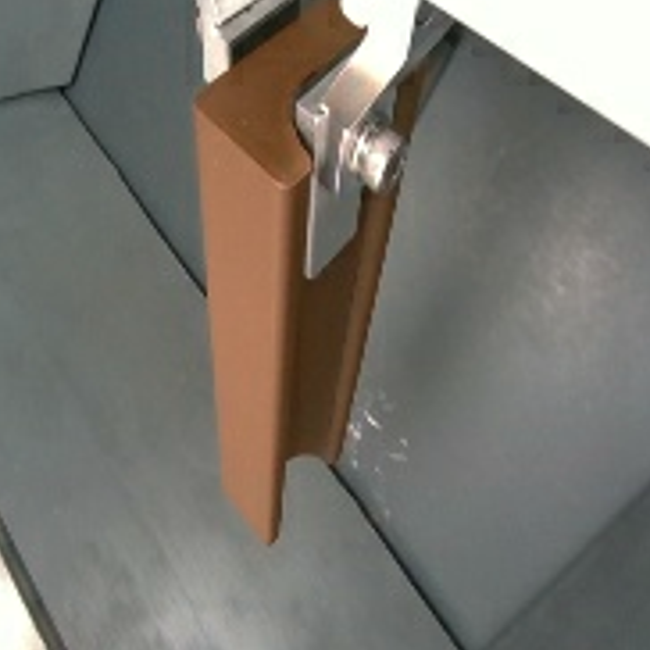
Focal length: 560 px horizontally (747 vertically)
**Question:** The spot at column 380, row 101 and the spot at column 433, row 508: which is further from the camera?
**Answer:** The spot at column 433, row 508.

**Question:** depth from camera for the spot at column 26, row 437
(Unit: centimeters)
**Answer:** Approximately 40 centimetres.

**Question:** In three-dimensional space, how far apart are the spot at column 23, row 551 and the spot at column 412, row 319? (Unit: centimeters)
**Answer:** Approximately 30 centimetres.

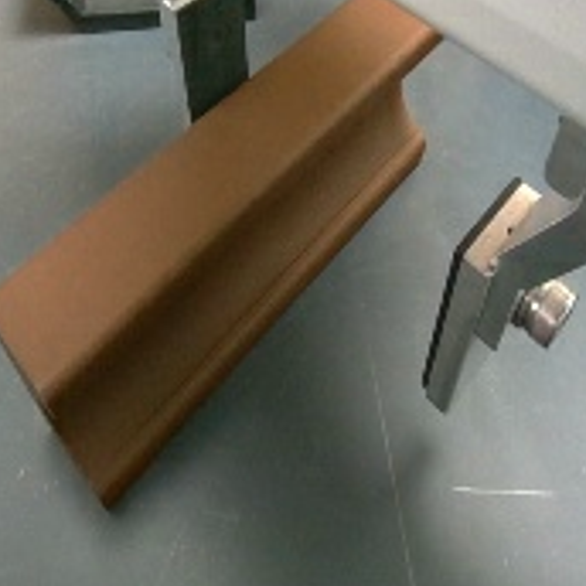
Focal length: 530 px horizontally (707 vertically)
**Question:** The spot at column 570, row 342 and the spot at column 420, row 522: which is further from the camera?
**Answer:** The spot at column 570, row 342.

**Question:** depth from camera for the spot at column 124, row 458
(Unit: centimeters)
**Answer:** Approximately 14 centimetres.

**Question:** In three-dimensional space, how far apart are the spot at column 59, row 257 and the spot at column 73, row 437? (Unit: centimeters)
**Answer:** Approximately 3 centimetres.

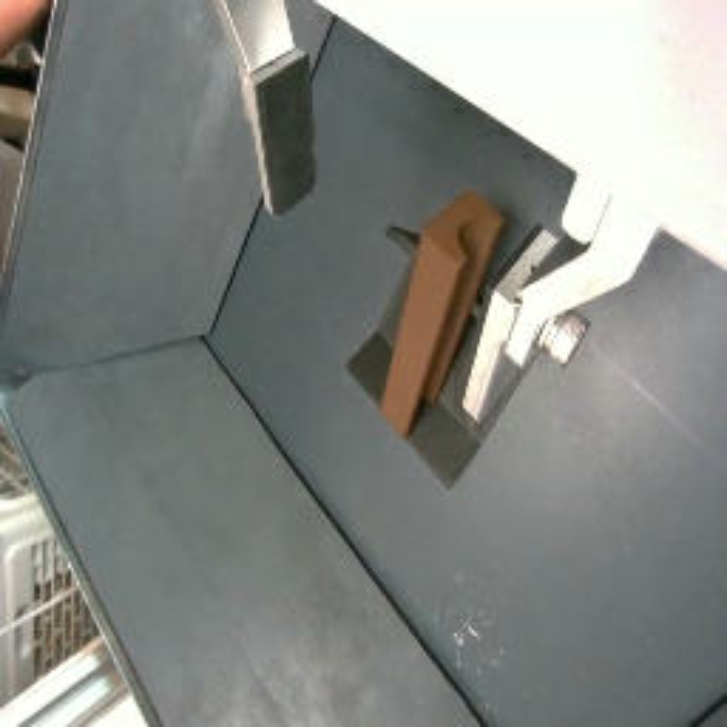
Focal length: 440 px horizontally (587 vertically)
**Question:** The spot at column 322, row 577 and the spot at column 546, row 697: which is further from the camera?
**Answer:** The spot at column 322, row 577.

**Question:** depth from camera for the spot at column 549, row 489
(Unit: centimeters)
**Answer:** Approximately 35 centimetres.

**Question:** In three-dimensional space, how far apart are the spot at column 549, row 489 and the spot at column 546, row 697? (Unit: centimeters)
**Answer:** Approximately 13 centimetres.

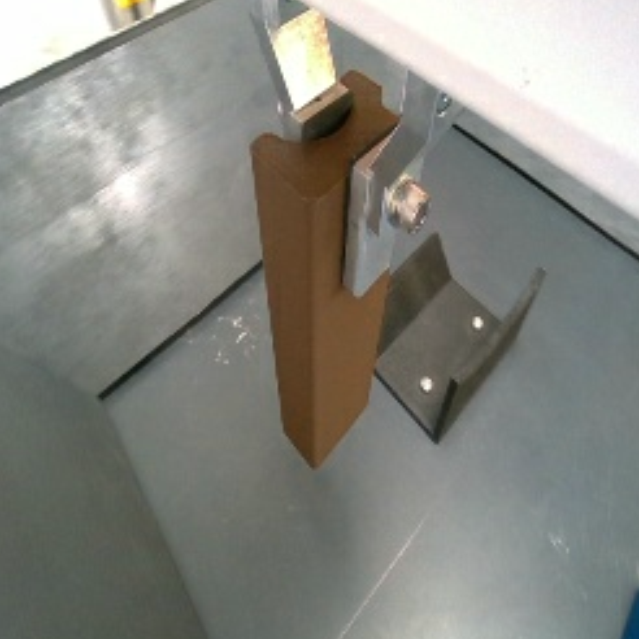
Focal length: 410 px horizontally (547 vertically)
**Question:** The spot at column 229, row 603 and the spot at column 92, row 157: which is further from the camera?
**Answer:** The spot at column 92, row 157.

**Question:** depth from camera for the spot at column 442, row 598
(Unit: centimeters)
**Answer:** Approximately 29 centimetres.

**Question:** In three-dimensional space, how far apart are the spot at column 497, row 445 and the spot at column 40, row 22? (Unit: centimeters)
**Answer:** Approximately 52 centimetres.

